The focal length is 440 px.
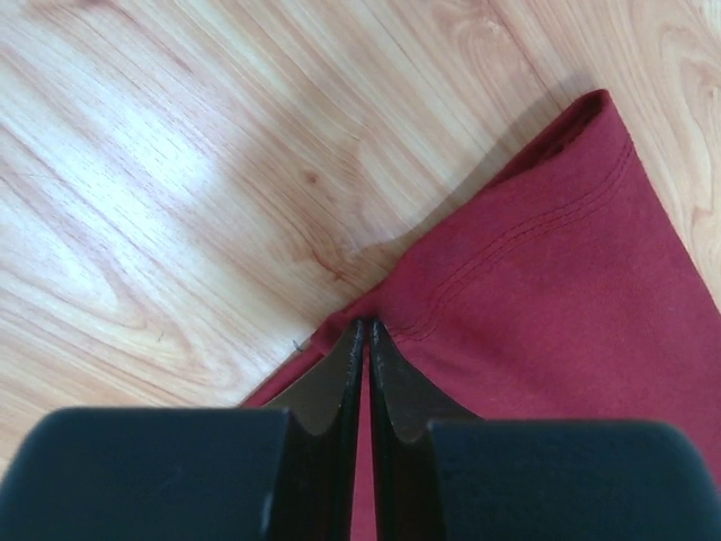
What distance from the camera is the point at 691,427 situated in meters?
0.213

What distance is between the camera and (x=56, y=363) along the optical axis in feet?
0.445

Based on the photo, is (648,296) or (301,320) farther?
(648,296)

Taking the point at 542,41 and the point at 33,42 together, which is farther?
the point at 542,41

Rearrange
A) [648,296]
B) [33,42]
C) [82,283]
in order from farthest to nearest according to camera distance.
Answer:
[648,296] → [82,283] → [33,42]

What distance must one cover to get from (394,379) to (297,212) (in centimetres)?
6.4

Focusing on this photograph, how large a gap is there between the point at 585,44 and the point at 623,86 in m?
0.021

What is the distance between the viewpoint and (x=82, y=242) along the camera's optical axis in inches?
4.89

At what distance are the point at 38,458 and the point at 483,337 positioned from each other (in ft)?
0.480

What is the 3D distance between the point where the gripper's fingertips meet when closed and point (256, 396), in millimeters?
46

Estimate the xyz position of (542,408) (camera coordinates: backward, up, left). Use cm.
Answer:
(-18.5, -5.7, -7.4)

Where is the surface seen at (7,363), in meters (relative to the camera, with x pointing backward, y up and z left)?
(-0.132, -0.027, 0.110)

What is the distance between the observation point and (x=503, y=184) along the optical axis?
140 millimetres

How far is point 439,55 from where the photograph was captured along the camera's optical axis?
0.414ft

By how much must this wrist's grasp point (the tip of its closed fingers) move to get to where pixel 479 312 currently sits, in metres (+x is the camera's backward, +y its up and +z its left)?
(-0.007, 0.007, -0.041)

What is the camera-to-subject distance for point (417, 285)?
0.146 metres

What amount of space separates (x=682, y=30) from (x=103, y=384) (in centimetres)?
21.9

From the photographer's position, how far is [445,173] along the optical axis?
14.0cm

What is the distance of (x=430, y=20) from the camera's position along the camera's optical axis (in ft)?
0.401

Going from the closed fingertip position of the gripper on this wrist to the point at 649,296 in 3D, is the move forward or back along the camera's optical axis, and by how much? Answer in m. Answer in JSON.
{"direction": "forward", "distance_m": 0.023}

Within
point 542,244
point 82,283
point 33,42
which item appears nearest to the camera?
point 33,42

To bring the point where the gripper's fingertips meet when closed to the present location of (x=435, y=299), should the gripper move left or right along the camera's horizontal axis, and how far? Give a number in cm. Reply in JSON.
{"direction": "right", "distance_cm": 2.4}

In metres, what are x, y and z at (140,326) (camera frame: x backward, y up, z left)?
(-0.137, -0.017, 0.072)

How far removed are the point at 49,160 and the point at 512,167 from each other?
0.440ft

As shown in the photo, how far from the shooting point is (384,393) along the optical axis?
0.281 feet

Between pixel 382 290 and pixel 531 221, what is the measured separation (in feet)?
0.178

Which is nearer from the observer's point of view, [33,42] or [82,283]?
[33,42]
